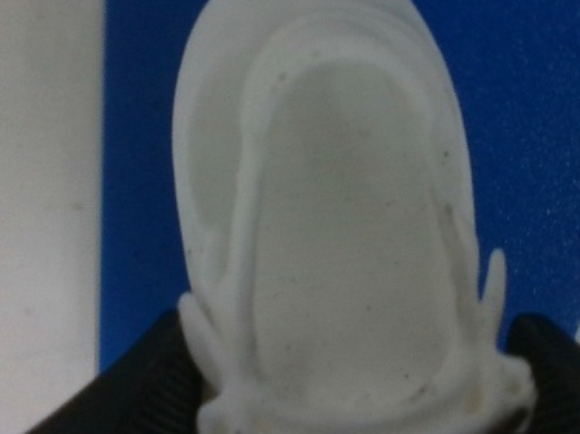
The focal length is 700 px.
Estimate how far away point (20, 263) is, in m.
0.16
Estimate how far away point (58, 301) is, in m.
0.17
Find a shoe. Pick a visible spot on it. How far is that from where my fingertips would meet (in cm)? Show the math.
Where the fingertips would meet: at (348, 377), depth ≈ 11.9 cm
Shoe: at (342, 325), depth ≈ 11.2 cm
Ahead = object depth - fingertip depth = 11.2 - 11.9 = -0.7 cm
Right of the fingertips ≈ -0.1 cm
Down from the fingertips ≈ -1.0 cm
Distance = √(ahead² + right² + down²) = √((-0.7)² + (-0.1)² + (-1.0)²) = 1.2 cm
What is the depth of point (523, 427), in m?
0.11
